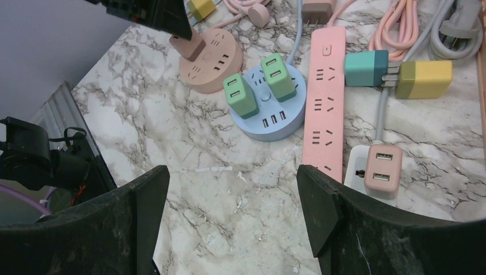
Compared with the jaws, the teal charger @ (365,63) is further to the right in the image.
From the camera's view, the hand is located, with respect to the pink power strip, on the left.
